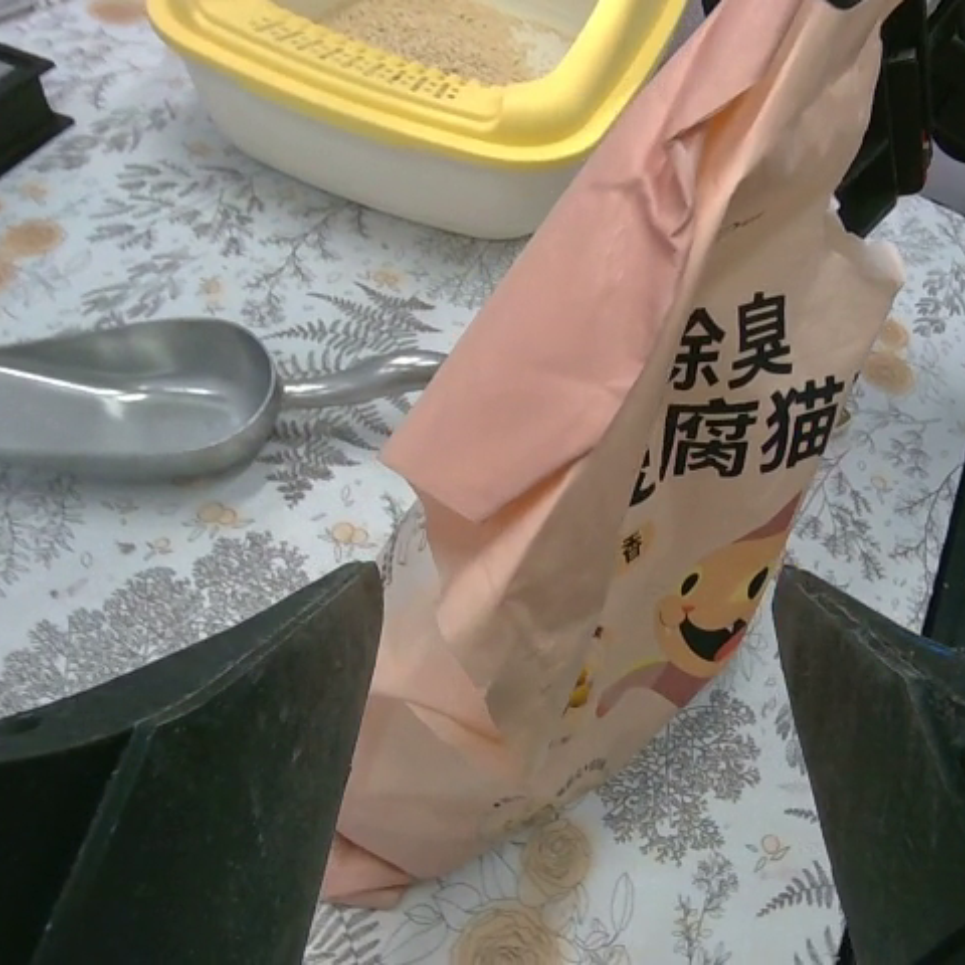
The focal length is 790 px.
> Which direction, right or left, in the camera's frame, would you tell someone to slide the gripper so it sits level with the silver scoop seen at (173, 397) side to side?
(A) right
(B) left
B
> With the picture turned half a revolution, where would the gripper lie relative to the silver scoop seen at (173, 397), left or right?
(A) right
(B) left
B
